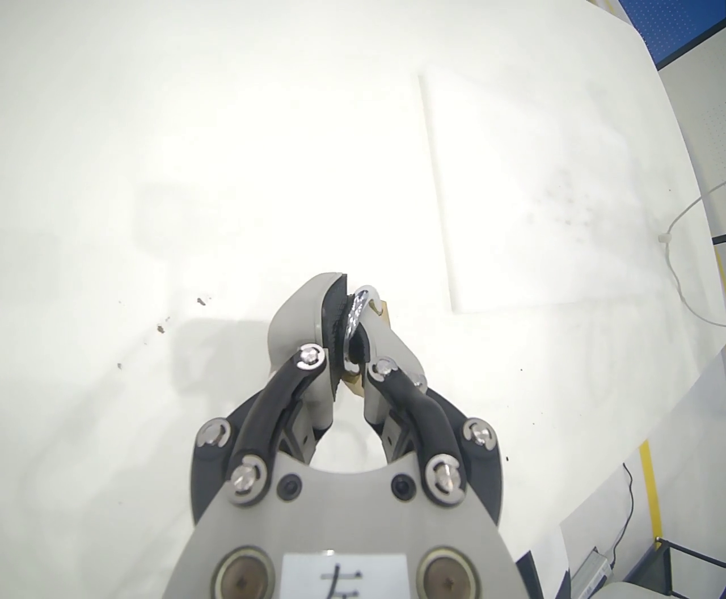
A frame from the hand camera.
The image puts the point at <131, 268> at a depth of 137 millimeters.
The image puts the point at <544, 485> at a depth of 224 millimeters.
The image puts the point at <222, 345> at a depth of 149 millimeters.
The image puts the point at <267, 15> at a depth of 172 millimeters.
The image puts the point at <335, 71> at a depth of 185 millimeters.
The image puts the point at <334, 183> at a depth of 178 millimeters.
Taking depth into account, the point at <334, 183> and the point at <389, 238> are 52 millimeters apart.
